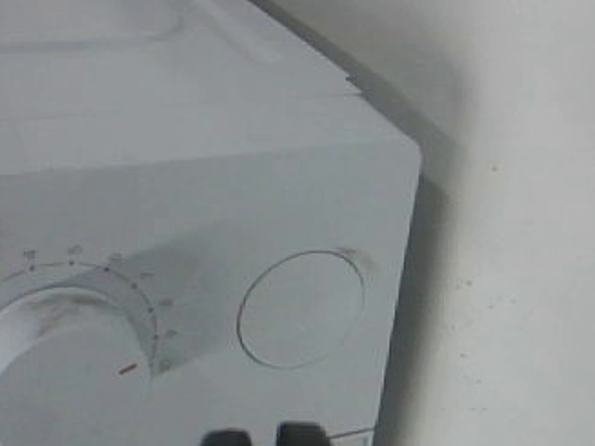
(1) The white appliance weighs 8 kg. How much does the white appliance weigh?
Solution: The white appliance weighs 8 kg.
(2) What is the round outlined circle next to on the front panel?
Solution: The dial knob
(3) What's the z-distance of the spot at pixel x=66, y=312 from the camera, in centimetres? Just the number.
Solution: 18.9
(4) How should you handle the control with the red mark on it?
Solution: Grip it gently around its sides and twist it slowly without forcing it.
(5) Which is farther from the spot the photo was taken from, the spot at pixel x=393, y=383 or the button at x=301, y=308?
Solution: spot at pixel x=393, y=383
(6) What distance separates the button at x=301, y=308 from the spot at pixel x=66, y=312, in centimetres? Just the number.
Solution: 6.1
(7) Give me the range from the camera to the spot at pixel x=97, y=279. [centimetres] Just the number.
Solution: 19.9
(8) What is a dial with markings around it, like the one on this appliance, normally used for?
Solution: Choosing a setting
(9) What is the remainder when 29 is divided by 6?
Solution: The remainder is 5.
